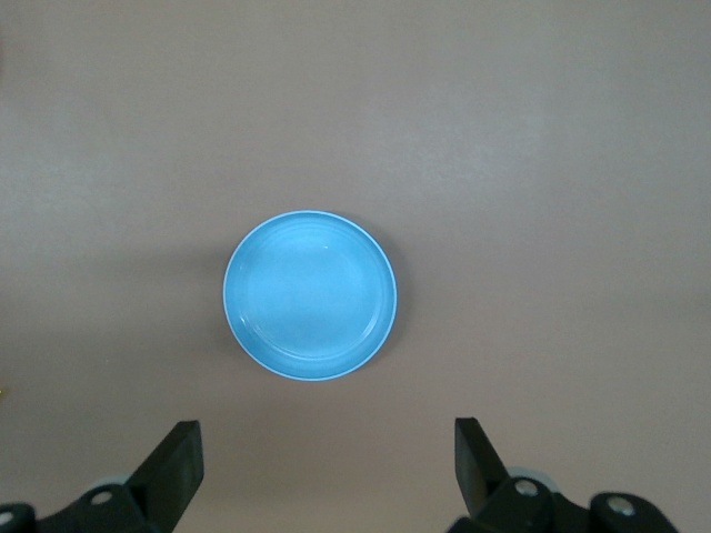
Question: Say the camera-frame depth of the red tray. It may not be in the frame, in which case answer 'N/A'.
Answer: N/A

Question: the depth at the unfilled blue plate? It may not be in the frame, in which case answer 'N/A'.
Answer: 506 millimetres.

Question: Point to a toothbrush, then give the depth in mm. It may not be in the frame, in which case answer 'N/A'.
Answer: N/A

